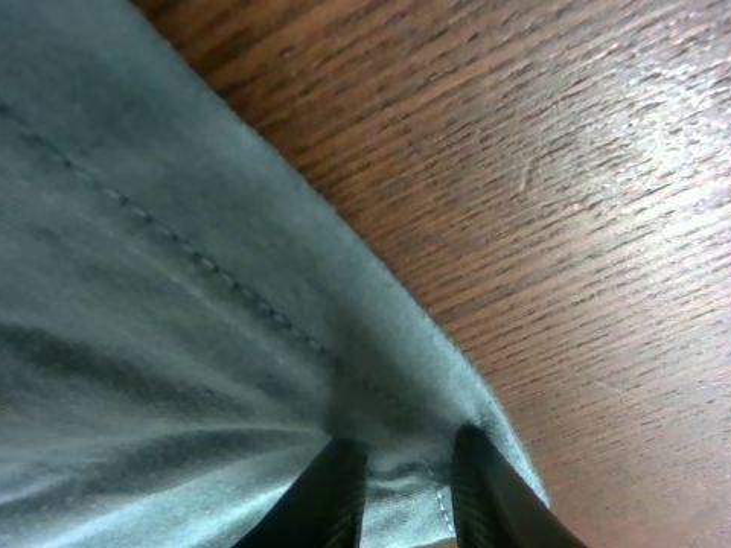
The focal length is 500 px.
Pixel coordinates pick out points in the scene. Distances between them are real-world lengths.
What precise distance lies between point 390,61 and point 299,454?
0.073 m

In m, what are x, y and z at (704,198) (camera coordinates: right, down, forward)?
(0.049, -0.011, 0.066)

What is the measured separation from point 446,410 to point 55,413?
0.218 ft

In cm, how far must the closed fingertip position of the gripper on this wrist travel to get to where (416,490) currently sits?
1.4

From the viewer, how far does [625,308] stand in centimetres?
7.9

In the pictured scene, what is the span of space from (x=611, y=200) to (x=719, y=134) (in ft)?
0.051

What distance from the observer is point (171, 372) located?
0.082 metres

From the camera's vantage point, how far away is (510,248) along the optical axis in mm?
71

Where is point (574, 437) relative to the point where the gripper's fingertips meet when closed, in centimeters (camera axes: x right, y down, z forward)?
(3.6, 0.0, 0.6)

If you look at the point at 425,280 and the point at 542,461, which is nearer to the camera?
the point at 425,280

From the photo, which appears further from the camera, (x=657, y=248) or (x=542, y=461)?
(x=542, y=461)

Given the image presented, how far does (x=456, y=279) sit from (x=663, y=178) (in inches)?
1.26

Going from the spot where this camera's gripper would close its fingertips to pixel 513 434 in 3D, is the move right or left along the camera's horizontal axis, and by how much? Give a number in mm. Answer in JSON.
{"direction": "right", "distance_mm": 22}

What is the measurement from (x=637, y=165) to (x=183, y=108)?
0.057m

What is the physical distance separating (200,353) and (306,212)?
0.031 m

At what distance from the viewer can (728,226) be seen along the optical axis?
0.070 meters

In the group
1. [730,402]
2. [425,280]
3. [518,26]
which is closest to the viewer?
[518,26]

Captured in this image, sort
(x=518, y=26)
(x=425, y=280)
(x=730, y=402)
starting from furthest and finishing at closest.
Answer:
(x=730, y=402)
(x=425, y=280)
(x=518, y=26)

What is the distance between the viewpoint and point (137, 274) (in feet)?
0.233

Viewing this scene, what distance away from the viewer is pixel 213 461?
96mm

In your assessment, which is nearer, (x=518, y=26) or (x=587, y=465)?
(x=518, y=26)

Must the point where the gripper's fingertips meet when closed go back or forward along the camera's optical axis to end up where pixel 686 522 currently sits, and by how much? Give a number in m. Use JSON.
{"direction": "forward", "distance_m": 0.034}

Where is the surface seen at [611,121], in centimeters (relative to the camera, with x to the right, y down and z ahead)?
(3.1, -1.9, 5.9)

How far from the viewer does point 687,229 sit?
0.229 ft

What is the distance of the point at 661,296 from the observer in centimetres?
7.7

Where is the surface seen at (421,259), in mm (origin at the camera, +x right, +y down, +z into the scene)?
(8, -2, 71)

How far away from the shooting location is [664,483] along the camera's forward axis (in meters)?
0.115
